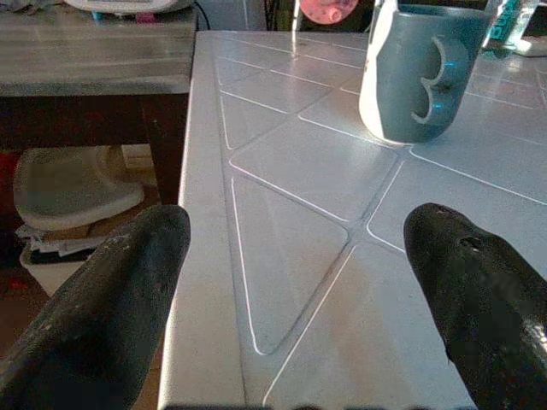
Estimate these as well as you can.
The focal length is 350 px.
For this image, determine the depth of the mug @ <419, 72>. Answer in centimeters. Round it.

23 centimeters

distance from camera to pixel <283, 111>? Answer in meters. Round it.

0.32 meters

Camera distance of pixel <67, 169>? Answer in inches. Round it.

35 inches

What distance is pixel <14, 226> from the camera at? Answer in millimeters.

880 millimeters

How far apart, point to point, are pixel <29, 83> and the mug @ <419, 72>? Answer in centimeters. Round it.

40 centimeters

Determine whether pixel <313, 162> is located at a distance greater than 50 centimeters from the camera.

Nope

